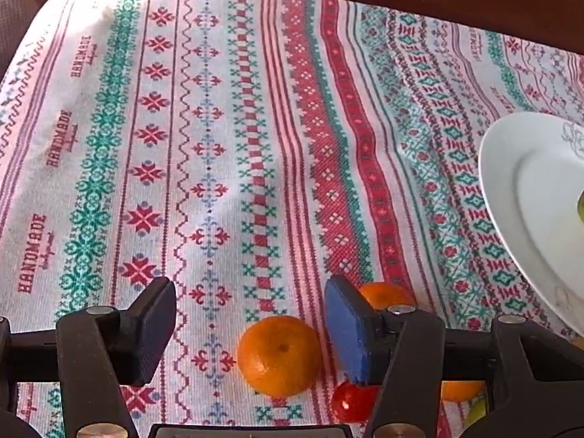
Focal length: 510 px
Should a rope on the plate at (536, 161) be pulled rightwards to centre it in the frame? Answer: no
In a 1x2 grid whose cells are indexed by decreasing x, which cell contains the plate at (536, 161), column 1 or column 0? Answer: column 0
